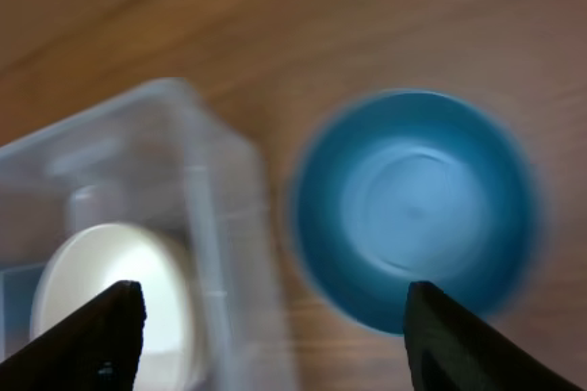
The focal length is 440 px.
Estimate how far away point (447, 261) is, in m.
0.332
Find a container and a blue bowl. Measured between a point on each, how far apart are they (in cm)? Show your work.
Container: at (142, 163), depth ≈ 44.0 cm
Blue bowl: at (413, 210), depth ≈ 35.0 cm
Difference in the image plane ≈ 24.4 cm
Depth difference = 44.0 - 35.0 = 9.0 cm
Total distance = sqrt(difference in the image plane^2 + depth difference^2) = sqrt(24.4^2 + 9.0^2) = 26.0 cm
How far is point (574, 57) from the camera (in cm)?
32.4
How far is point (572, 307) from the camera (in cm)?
30.0
